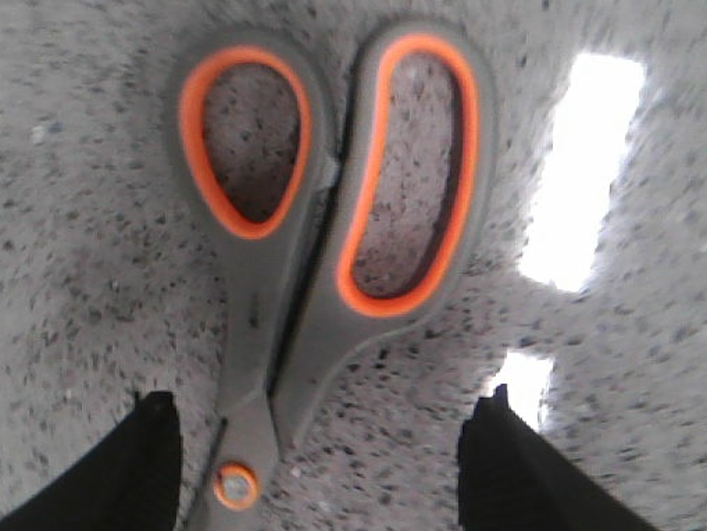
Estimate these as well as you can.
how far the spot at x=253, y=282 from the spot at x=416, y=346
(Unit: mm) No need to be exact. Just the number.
44
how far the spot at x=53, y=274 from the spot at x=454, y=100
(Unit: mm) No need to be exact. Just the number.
112
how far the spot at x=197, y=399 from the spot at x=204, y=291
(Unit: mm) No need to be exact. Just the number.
29
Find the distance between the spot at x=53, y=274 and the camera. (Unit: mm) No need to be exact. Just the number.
178
